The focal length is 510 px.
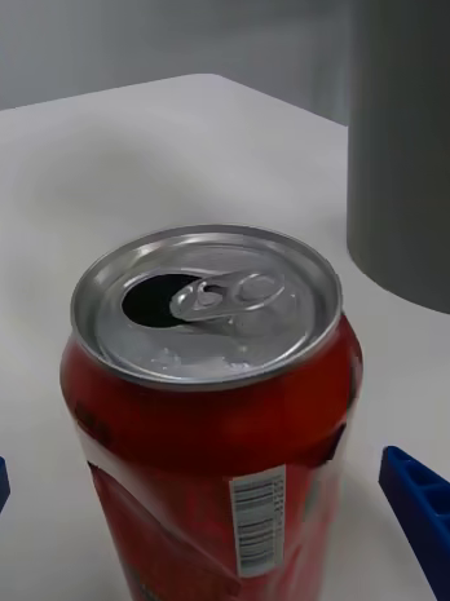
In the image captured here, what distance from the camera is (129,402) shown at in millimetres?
102

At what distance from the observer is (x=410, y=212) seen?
11.60 inches

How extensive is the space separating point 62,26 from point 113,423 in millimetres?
1146

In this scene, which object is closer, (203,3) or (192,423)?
(192,423)

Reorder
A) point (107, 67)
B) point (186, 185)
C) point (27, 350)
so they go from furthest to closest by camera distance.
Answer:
point (107, 67) → point (186, 185) → point (27, 350)

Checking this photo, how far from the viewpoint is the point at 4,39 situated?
39.46 inches

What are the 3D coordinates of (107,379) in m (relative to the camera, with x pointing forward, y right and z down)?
(0.105, -0.025, 0.017)

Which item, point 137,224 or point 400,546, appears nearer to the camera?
point 400,546

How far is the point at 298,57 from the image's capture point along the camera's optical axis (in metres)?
1.303

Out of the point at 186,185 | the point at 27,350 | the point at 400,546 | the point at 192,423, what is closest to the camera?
the point at 192,423

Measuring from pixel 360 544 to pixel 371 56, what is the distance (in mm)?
235

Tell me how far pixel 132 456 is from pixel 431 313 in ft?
0.867

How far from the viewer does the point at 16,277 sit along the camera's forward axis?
34.7 cm

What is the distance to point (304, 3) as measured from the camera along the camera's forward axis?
1.236 m

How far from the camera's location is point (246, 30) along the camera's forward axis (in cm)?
121.5

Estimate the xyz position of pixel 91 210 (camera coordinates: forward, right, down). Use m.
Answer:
(0.440, -0.116, -0.079)

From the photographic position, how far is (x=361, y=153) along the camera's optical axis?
0.308 metres

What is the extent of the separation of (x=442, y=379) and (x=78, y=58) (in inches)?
42.24

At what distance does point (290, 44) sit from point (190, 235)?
4.276ft

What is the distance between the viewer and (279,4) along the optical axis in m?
1.215

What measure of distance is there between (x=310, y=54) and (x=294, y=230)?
107.2 cm

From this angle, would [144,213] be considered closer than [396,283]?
No

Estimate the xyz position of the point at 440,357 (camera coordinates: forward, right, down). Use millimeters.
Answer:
(290, 120, 32)
